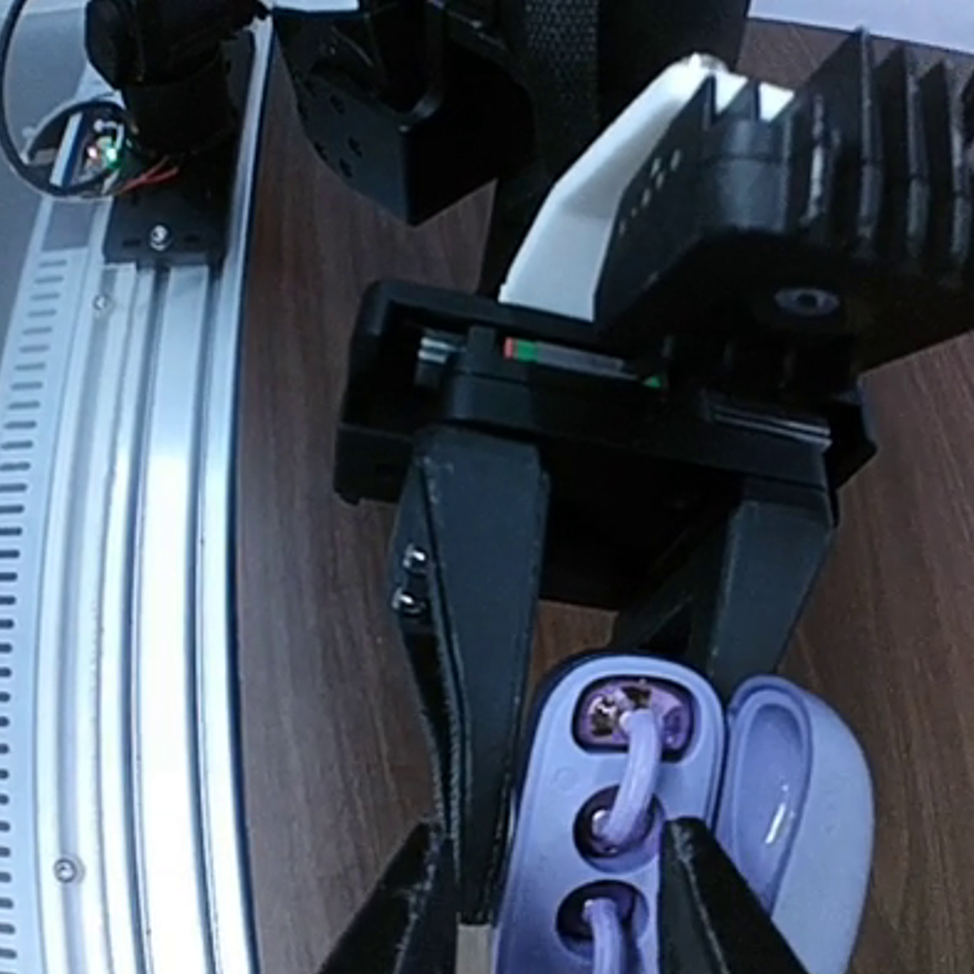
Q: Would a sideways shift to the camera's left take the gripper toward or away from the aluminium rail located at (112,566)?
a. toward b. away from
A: a.
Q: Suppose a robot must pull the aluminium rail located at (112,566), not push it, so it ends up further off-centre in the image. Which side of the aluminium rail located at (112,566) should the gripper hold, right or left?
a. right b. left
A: b.
